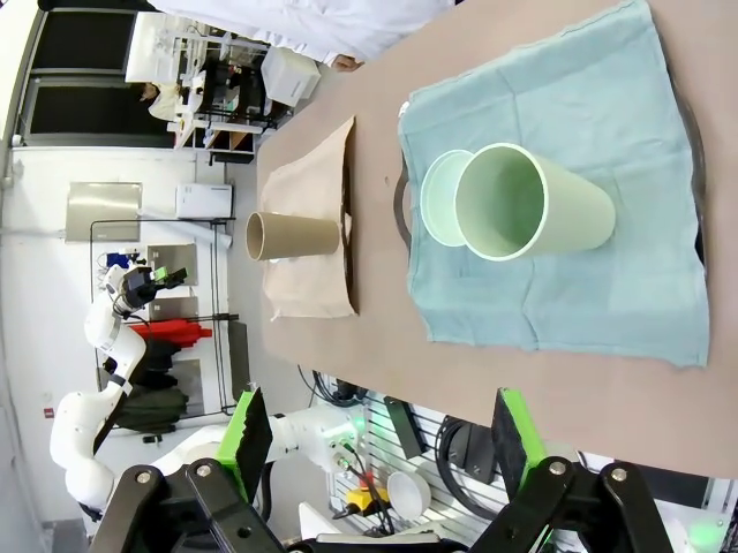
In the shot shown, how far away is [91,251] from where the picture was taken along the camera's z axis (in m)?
3.463

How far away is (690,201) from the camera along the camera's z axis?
0.287m

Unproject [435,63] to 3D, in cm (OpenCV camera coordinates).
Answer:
(8.8, -32.4, 54.7)

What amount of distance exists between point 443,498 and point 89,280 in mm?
4020

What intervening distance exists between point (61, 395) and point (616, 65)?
184.52 inches

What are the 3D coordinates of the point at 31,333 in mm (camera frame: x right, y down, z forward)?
(-3370, 468, 3111)

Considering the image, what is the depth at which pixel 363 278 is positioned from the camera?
72.5 cm

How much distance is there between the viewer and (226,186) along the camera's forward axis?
4163mm

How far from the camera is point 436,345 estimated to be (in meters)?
0.589

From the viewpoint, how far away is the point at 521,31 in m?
0.425

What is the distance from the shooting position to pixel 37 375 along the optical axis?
313.3 centimetres

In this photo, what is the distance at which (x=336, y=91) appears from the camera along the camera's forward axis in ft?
2.530

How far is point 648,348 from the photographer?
0.343 m

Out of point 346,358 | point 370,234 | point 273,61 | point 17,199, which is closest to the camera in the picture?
point 370,234

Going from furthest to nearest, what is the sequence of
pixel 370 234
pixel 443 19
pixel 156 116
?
pixel 156 116 → pixel 370 234 → pixel 443 19

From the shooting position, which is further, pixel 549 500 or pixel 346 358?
pixel 346 358

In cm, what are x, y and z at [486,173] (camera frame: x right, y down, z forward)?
(9.1, -9.2, 32.4)

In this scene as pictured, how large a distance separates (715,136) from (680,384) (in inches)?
9.18

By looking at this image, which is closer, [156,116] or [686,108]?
[686,108]

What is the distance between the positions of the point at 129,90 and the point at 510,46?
441.8 centimetres

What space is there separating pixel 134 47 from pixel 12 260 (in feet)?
7.848

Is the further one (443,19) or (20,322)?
(20,322)

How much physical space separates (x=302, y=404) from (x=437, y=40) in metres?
2.699
